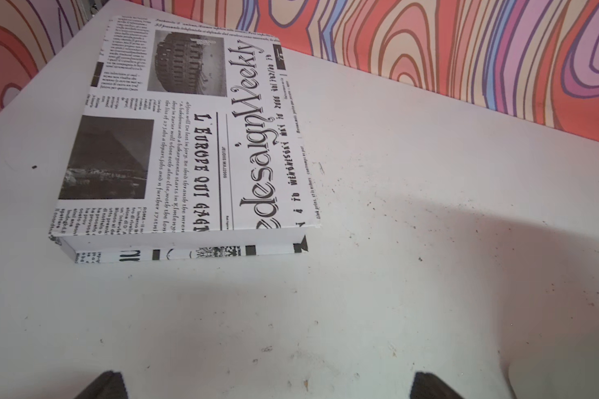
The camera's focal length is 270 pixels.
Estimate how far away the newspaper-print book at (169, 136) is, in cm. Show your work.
Physical size ~ 18.1 cm
Edge pixels: (74, 141), (299, 130)
Size in pixels = sqrt((299 - 74)**2 + (141 - 130)**2) = 225 px
Distance from the camera = focal length * physical size / size in pixels = 270 * 18.1 / 225 = 21.7 cm
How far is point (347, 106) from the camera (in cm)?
36.4
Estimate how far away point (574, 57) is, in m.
0.407
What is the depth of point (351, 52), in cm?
42.6
